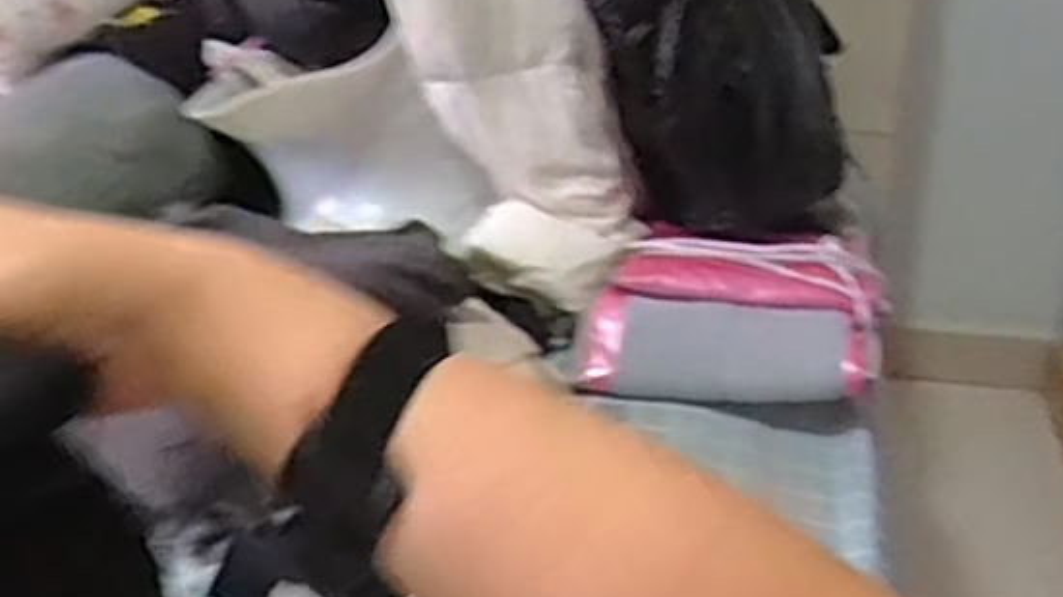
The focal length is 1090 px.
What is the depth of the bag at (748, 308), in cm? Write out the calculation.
Endpoints: (577, 332), (880, 340)
Physical size: about 27.9 cm
Apparent size = sqrt((880 - 577)^2 + (340 - 332)^2) = 303 px
Depth = focal length * physical size / apparent size = 1090 * 27.9 / 303 = 100.4 cm
